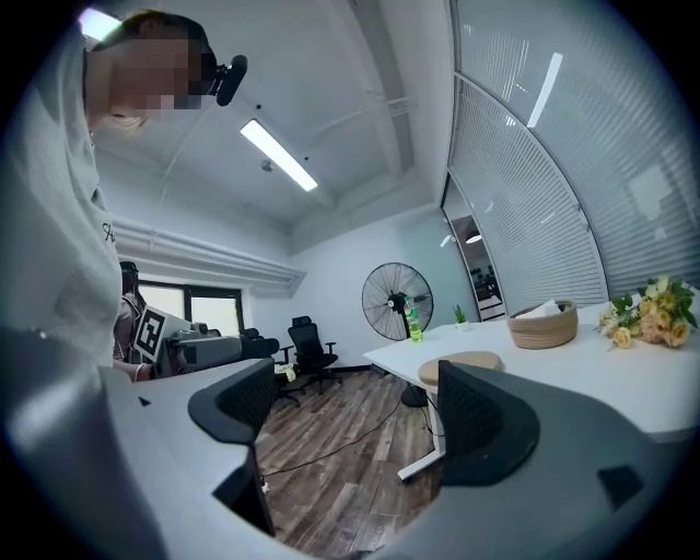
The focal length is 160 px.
the spot at pixel (458, 211) or the spot at pixel (287, 163) farther away: the spot at pixel (458, 211)
the spot at pixel (428, 418) distance to camera: 1.07 metres
the spot at pixel (376, 392) depth (from camera): 1.78 metres
the spot at pixel (325, 314) depth estimate: 2.90 metres
depth at the spot at pixel (267, 326): 2.53 metres
camera range to the spot at pixel (282, 203): 2.85 metres
